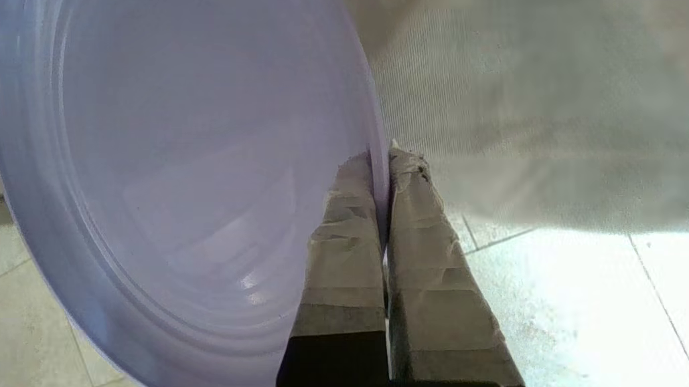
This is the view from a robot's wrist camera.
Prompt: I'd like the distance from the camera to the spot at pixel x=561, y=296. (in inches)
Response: About 23.2 in.

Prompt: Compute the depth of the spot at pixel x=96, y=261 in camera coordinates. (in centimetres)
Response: Somewhere near 20.7 cm.

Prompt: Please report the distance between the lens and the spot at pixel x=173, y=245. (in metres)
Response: Maybe 0.205 m.

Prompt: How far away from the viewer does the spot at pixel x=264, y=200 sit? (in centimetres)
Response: Estimated at 18.5 cm.

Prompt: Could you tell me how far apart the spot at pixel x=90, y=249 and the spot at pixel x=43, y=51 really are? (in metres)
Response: Approximately 0.092 m.

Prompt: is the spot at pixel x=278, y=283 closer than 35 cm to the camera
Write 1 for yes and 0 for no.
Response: 1

